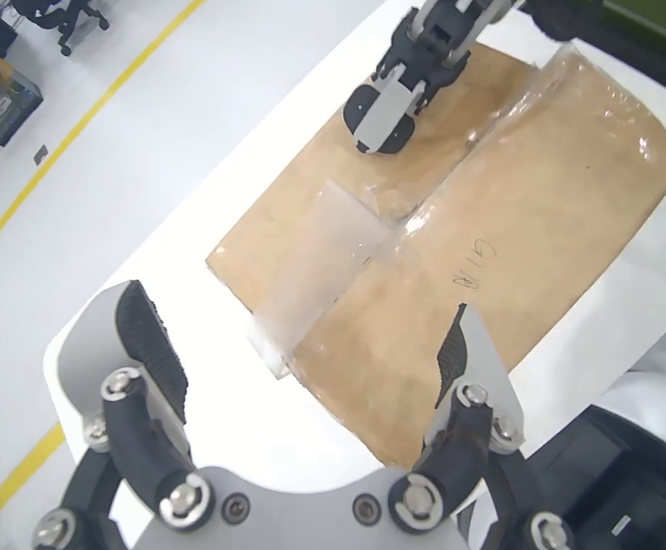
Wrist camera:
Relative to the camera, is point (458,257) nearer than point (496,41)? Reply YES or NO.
YES.
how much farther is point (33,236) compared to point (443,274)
Depth difference is 132.5 centimetres.
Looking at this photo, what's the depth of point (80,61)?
Roughly 188.8 centimetres.
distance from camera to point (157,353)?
Maybe 9.4 centimetres.
